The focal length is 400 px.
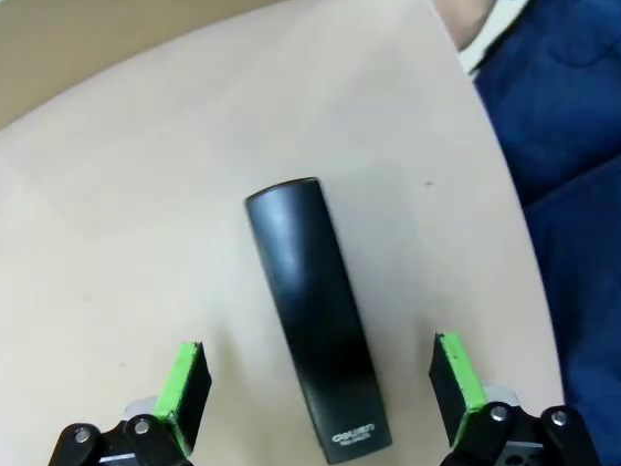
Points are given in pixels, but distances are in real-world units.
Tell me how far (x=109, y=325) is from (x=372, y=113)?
0.169 metres

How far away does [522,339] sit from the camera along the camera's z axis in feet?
0.602

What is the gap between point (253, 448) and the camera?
0.565 feet

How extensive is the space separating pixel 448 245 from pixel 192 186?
0.127 metres

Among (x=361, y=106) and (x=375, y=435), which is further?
(x=361, y=106)

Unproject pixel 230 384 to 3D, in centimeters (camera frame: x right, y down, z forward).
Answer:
(-3.7, 7.1, 17.6)

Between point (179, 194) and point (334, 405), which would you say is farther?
point (179, 194)

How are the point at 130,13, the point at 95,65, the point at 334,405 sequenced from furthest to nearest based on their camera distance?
the point at 95,65 → the point at 130,13 → the point at 334,405

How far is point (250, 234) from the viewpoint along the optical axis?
0.187 meters

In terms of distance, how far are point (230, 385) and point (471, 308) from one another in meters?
0.122

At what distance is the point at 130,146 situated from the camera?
0.625 ft

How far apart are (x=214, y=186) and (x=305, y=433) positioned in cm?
12.6

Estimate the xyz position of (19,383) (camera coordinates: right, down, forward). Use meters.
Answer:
(-0.161, 0.083, 0.170)

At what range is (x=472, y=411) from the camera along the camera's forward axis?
3.66 inches

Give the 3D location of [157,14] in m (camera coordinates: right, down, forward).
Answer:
(-0.077, -0.113, 0.175)

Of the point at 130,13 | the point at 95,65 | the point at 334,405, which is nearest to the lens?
the point at 334,405

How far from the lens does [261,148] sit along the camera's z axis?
0.631ft

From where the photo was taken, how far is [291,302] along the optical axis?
14.0 cm

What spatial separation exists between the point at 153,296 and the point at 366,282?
10.2 centimetres

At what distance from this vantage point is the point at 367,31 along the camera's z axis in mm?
204

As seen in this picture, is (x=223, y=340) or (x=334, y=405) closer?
(x=334, y=405)

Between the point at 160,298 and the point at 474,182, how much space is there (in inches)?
6.53

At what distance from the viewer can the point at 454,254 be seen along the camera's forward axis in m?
0.188
